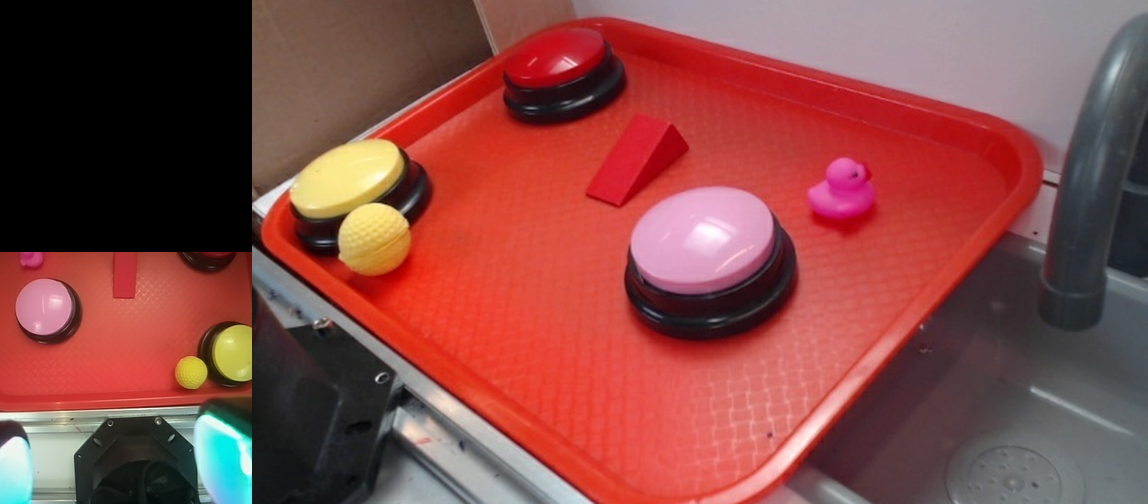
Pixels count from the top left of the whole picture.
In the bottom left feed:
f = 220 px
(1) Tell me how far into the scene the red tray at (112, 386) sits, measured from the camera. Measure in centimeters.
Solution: It's 28.9 centimeters away.
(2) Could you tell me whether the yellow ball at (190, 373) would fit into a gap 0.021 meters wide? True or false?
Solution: False.
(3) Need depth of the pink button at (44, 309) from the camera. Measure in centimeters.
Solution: About 25.9 centimeters from the camera.
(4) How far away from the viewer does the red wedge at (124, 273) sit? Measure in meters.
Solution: Looks like 0.293 meters.
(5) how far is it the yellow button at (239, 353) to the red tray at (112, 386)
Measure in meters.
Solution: About 0.161 meters.
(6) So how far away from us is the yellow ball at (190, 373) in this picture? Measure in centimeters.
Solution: The yellow ball at (190, 373) sits about 26.5 centimeters away.
